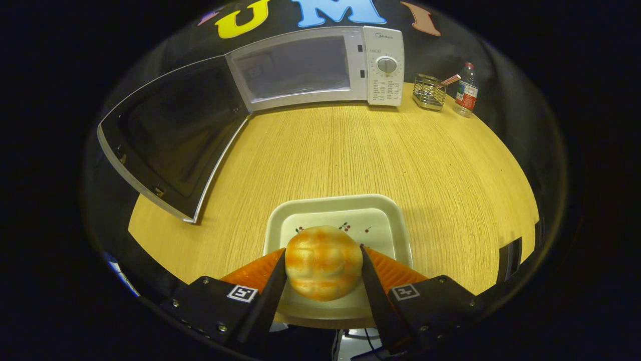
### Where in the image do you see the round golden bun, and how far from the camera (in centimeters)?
(323, 261), 10.7 cm

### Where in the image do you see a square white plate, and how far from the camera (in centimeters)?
(390, 220), 18.0 cm

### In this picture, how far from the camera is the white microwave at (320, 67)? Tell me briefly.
28.6 cm.

